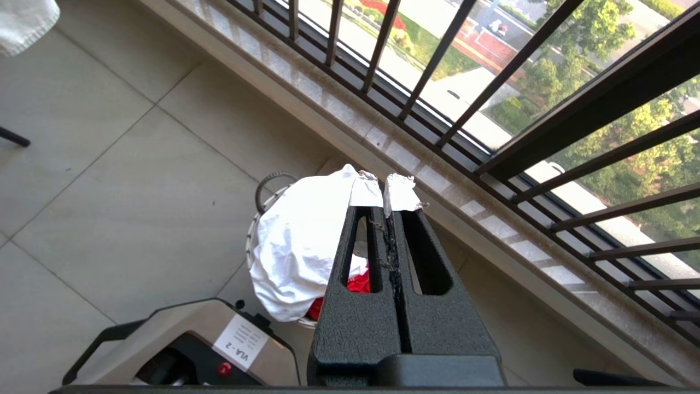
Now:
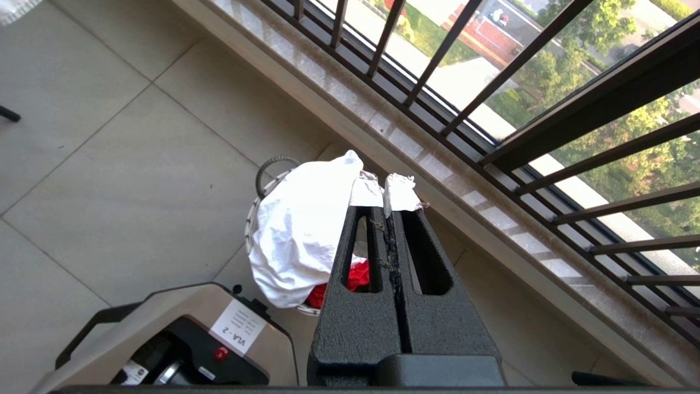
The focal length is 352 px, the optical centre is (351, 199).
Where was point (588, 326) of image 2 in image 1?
[593, 334]
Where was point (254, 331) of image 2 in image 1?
[257, 345]
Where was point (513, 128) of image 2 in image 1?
[510, 136]
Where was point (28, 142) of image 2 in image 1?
[37, 165]
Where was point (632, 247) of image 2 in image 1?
[632, 252]
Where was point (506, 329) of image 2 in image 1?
[511, 339]
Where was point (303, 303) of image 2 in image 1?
[304, 316]
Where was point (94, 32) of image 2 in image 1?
[100, 58]
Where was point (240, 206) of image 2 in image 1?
[242, 221]
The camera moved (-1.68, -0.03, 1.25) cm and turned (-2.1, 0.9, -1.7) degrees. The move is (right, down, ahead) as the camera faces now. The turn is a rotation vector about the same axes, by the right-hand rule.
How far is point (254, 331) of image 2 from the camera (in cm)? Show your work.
Same point in image 1: (257, 345)
Lens distortion: small
With the camera's turn undone = (257, 345) rotated by (2.1, -0.9, 1.7) degrees = (248, 328)
Shift in x = 248 - 254 = -6 px, too small to triangulate
Depth ≈ 79.6 cm
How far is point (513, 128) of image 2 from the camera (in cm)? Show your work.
Same point in image 1: (510, 136)
Lens distortion: small
With the camera's turn undone = (510, 136) rotated by (2.1, -0.9, 1.7) degrees = (506, 128)
Shift in x = 506 - 513 = -7 px, too small to triangulate
Depth ≈ 74.1 cm
